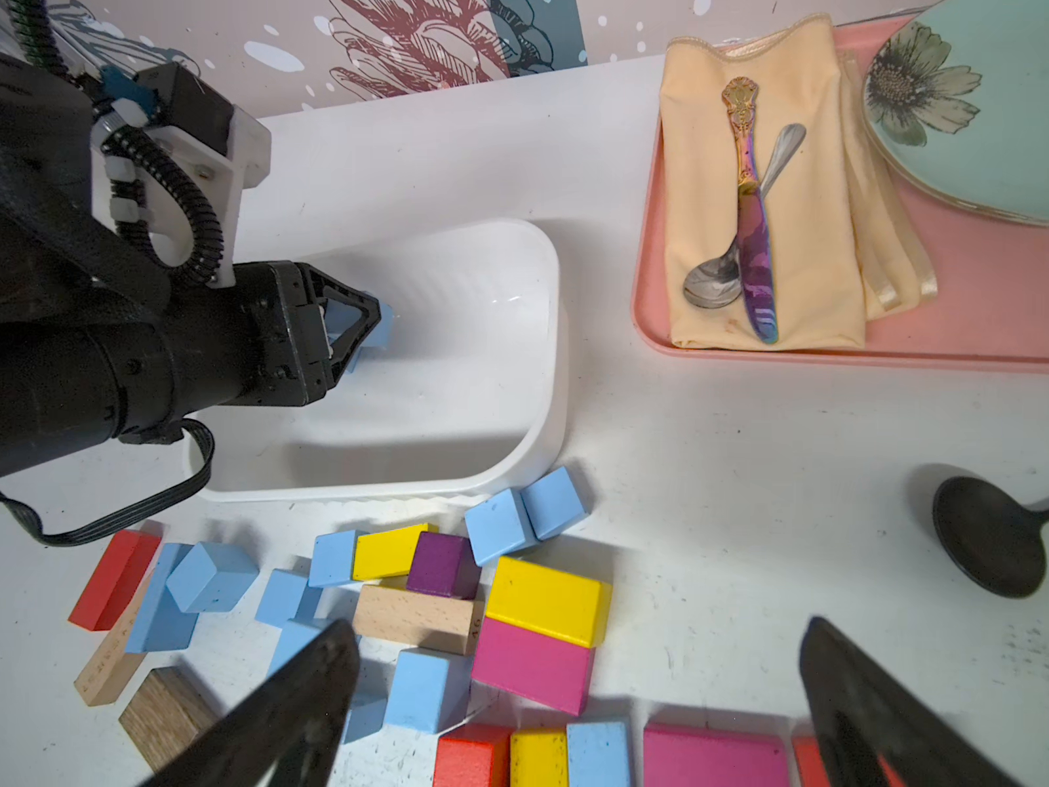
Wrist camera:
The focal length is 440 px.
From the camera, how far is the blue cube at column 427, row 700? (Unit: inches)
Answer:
8.5 in
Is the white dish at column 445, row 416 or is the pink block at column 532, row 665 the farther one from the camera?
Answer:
The white dish
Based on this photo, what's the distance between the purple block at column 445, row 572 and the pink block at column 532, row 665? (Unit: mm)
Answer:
64 mm
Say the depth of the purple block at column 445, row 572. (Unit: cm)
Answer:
23.9 cm
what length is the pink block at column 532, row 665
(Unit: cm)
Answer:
6.1 cm
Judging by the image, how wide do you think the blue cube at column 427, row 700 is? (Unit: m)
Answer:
0.039 m
